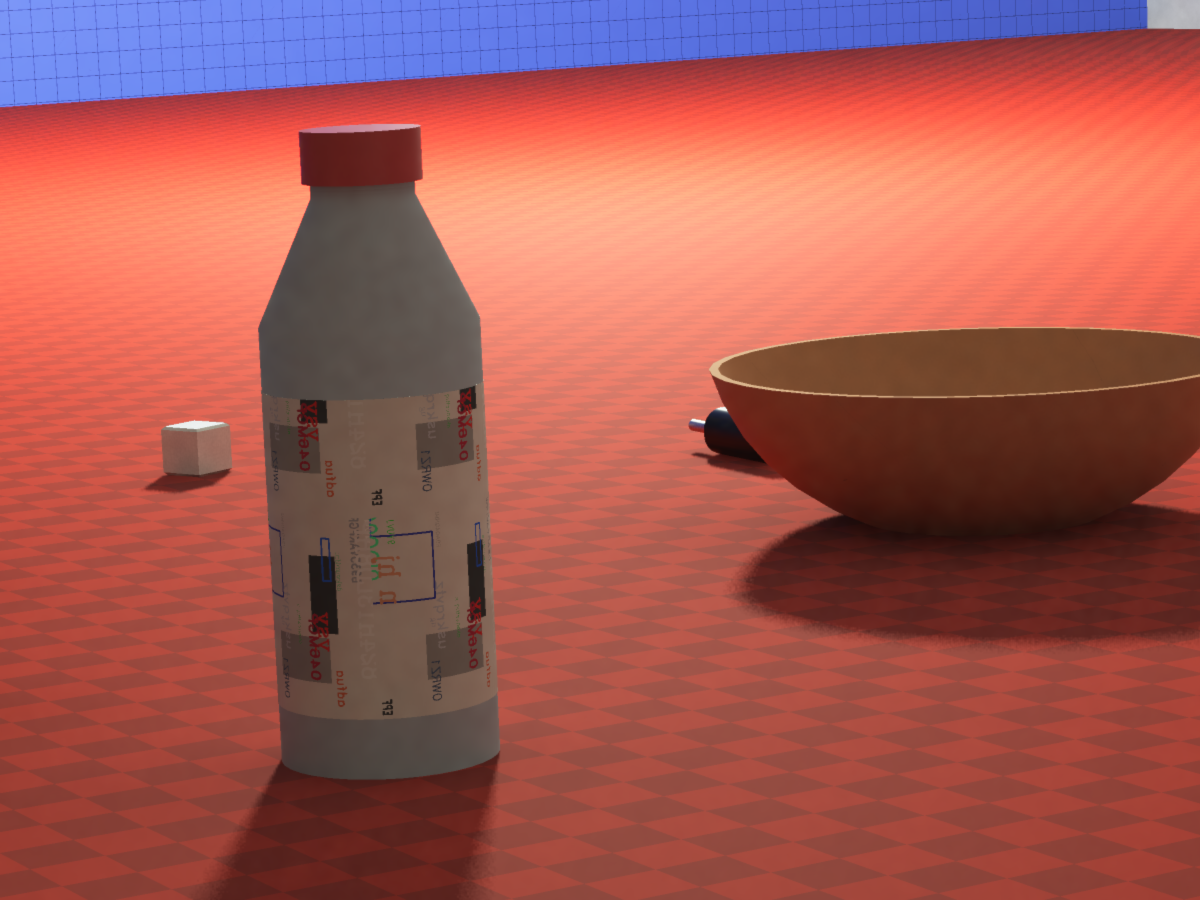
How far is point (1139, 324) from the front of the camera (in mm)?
1732

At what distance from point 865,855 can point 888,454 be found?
0.361m

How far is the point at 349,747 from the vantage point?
891 millimetres

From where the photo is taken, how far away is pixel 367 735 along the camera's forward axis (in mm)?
890

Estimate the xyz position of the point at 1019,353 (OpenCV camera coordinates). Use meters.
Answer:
(0.149, -0.034, 1.301)

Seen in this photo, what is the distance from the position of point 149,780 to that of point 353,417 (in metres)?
0.106

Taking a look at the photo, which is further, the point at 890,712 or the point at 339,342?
the point at 890,712

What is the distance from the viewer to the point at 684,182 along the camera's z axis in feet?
8.846

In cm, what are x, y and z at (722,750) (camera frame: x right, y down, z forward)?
(3.0, 7.5, 90.7)

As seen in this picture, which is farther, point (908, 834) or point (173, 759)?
point (173, 759)

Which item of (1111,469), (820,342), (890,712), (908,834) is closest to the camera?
(908,834)

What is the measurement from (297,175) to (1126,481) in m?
1.821

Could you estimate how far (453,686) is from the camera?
35.19 inches

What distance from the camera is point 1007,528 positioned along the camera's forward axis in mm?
1182

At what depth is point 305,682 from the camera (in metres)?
0.895

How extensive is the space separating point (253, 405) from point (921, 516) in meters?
0.475

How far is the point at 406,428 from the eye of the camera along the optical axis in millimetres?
880
